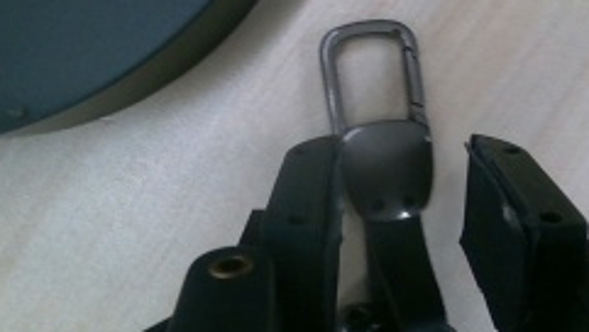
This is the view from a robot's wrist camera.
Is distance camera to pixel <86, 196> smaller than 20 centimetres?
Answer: Yes
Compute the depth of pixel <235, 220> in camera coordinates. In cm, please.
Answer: 12.3
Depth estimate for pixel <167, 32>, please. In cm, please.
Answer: 11.8
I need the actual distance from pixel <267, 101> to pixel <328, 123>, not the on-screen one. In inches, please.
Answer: 0.6
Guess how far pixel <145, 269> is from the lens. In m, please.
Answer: 0.125
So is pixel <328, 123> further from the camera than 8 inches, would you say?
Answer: No
